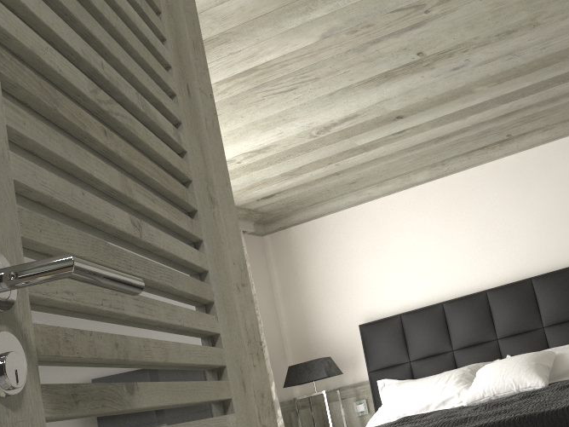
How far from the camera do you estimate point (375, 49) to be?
158 inches

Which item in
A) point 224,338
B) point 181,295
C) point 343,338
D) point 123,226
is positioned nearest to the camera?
point 123,226

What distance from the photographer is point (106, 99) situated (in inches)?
49.8

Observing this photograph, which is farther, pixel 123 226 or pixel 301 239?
pixel 301 239

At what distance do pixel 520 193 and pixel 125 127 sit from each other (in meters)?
5.22

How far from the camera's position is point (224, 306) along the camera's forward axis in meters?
1.65

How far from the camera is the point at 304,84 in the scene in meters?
4.32

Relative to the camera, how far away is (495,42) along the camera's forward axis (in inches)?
163

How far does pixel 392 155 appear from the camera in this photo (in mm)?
5879

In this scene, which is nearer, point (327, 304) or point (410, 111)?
point (410, 111)

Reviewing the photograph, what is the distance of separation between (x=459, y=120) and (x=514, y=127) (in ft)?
2.16

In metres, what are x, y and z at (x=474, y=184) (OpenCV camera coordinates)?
(1.62, -0.25, 6.26)

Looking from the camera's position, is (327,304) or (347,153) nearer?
(347,153)

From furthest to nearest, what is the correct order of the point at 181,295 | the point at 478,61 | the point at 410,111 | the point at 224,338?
the point at 410,111
the point at 478,61
the point at 224,338
the point at 181,295

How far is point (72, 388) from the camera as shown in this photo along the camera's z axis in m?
0.91

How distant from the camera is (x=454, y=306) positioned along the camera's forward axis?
20.0 ft

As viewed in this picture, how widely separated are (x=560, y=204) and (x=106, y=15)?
5.17m

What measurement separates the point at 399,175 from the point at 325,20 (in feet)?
9.79

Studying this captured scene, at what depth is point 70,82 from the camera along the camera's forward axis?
114 centimetres

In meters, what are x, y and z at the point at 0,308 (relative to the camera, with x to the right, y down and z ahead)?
(-0.27, 0.09, 0.80)

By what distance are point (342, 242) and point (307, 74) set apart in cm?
287

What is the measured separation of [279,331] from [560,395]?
12.2 feet

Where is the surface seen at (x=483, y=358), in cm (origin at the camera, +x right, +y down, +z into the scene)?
(160, 118, 588)
